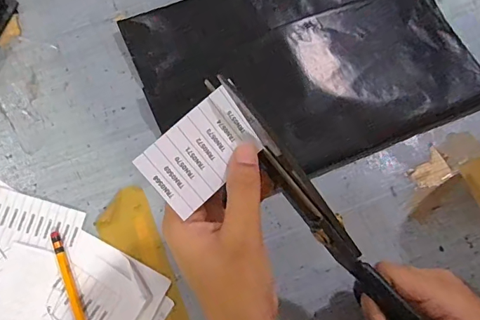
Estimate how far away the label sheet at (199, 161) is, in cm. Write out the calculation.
Edges: (155, 191), (248, 110)
True size ≈ 6.9 cm
Apparent size = √((248 - 155)² + (191 - 110)²) = 123 px
Focal length ≈ 420 px
Distance = focal length · true size / apparent size = 420 · 6.9 / 123 = 23.6 cm
